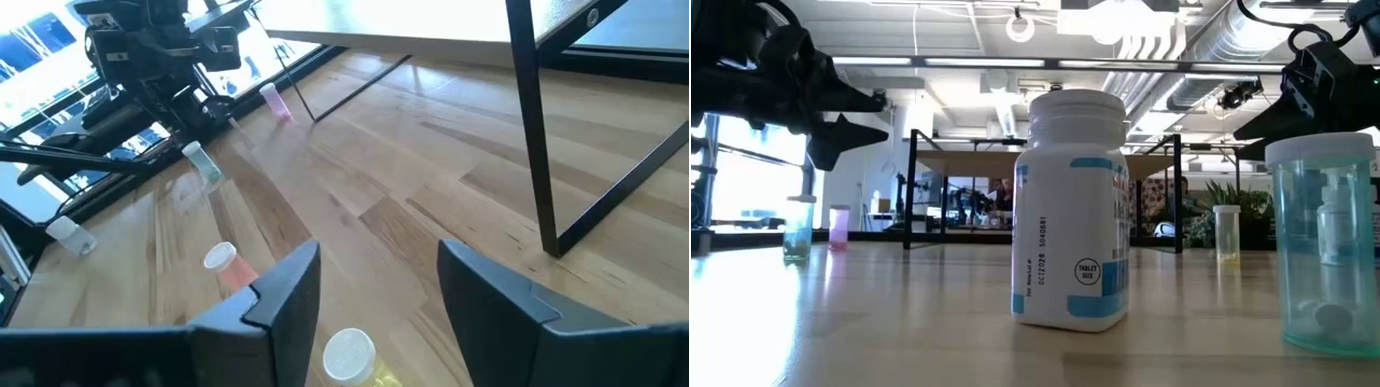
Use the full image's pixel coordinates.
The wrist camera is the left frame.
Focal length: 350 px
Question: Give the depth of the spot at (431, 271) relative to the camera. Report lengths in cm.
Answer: I'd estimate 26.1 centimeters.

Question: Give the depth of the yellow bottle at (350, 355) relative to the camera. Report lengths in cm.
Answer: I'd estimate 17.0 centimeters.

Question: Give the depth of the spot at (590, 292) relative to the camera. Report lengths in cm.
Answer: I'd estimate 20.8 centimeters.

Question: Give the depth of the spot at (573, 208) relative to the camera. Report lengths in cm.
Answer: I'd estimate 25.2 centimeters.

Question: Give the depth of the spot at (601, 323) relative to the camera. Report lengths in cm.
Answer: I'd estimate 5.8 centimeters.

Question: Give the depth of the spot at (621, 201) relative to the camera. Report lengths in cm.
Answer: I'd estimate 24.2 centimeters.

